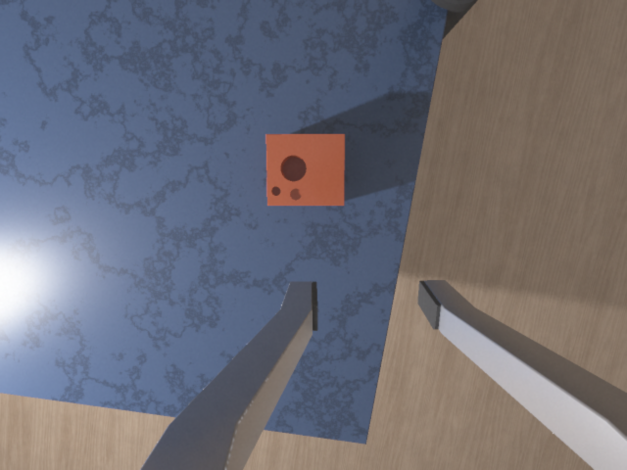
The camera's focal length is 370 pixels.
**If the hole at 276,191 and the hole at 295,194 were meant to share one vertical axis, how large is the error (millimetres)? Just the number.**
25

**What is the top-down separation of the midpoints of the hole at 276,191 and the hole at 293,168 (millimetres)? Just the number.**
35

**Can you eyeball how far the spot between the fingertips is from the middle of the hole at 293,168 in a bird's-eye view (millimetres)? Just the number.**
73

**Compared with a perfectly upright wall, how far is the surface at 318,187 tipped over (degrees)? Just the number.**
90

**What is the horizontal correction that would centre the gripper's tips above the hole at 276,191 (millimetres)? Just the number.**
73

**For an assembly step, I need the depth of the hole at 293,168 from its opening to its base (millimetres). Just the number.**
30

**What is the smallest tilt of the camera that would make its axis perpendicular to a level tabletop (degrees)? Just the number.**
8

